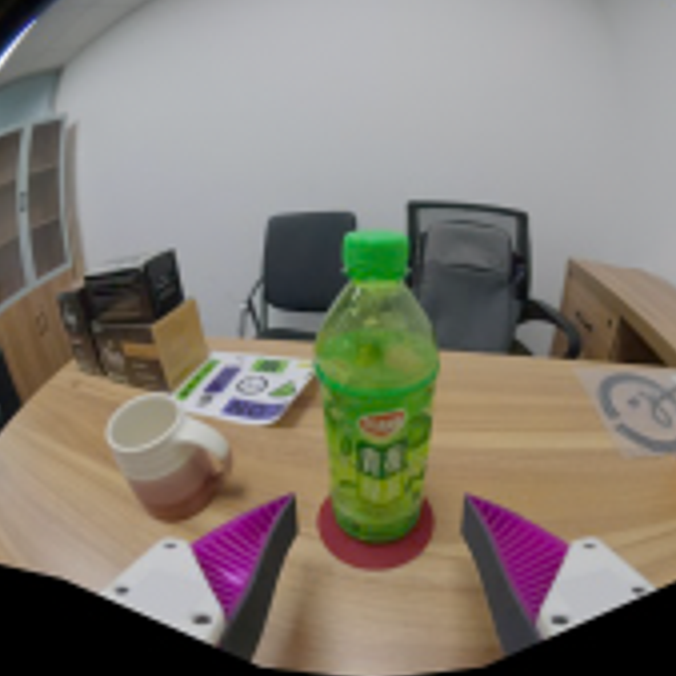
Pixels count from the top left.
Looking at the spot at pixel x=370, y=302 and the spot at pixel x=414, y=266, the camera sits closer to the spot at pixel x=370, y=302.
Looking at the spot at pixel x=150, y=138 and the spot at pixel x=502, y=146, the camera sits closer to the spot at pixel x=502, y=146.
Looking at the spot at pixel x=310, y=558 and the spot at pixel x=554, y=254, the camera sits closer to the spot at pixel x=310, y=558.
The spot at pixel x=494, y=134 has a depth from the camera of 43.9 inches.
